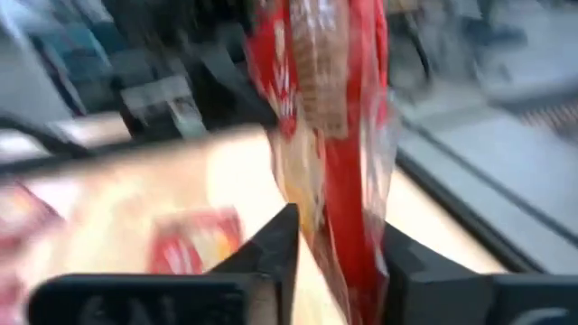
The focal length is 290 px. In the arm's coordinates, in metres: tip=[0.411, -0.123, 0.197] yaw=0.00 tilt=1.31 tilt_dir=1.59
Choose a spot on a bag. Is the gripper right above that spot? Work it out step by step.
Bag: pixel (339, 135)
Spot straight below the gripper: (319, 213)
Gap right in the picture ≈ 0.005 m
Gap up in the picture ≈ -0.011 m (measured parallel to the ground, though from here the point appears above the landing spot)
Picture right, in the arm's axes = (cos(yaw), sin(yaw)) = (cos(0.00), sin(0.00)) = (1.000, 0.000)
Picture up, in the arm's axes = (-sin(yaw), cos(yaw)) = (0.000, 1.000)
Move = gap right × picture right + gap up × picture up = 0.005 × (1.000, 0.000) + (-0.011) × (0.000, 1.000) = (0.005, -0.011) m
Goal = tip + move = (0.411, -0.123) + (0.005, -0.011) = (0.416, -0.134) m
Length of the move = √(0.005² + (-0.011)²) = 0.012 m
Lined up (within 0.02 m)? 0.012 < 0.02, so yes
